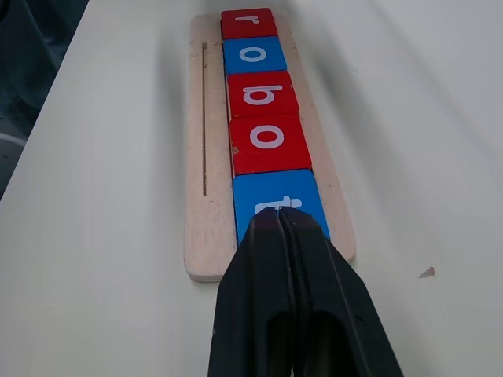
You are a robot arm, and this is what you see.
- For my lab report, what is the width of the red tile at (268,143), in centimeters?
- Looks like 3.0 centimeters.
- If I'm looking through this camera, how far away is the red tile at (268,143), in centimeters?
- Depth: 13.1 centimeters.
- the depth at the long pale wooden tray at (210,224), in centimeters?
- That's 12.1 centimeters.
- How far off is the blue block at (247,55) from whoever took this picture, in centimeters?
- That's 16.4 centimeters.
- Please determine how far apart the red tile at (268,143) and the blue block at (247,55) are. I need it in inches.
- Roughly 2.5 inches.
